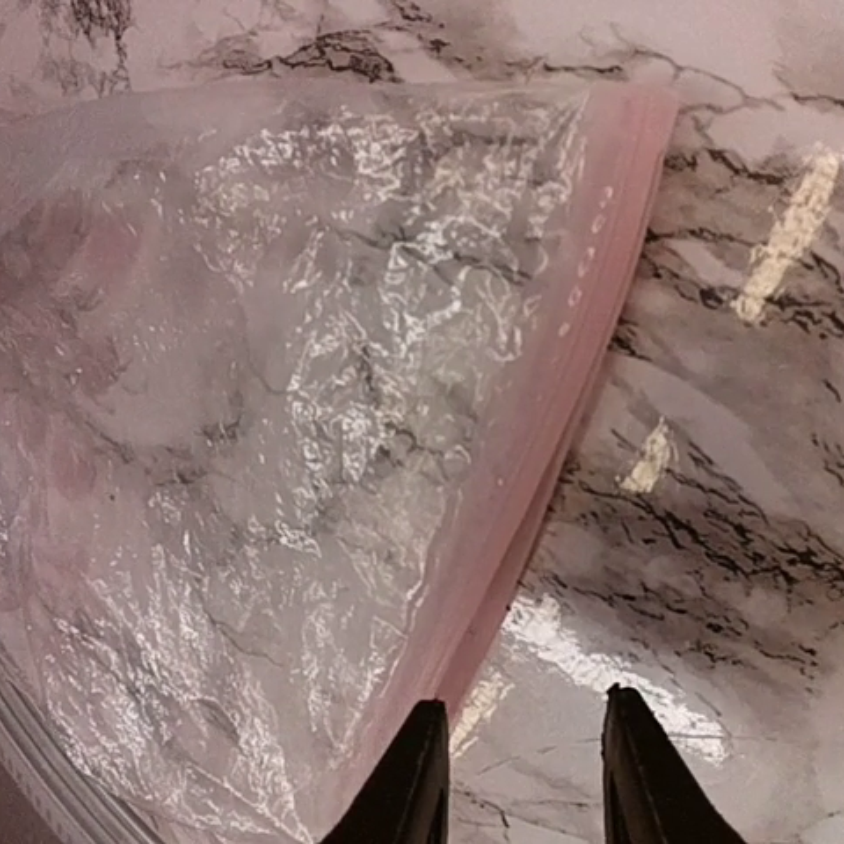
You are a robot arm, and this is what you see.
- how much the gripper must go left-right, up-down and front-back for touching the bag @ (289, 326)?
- Left by 5.5 centimeters, up by 4.6 centimeters, forward by 7.6 centimeters
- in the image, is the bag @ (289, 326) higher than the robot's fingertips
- Yes
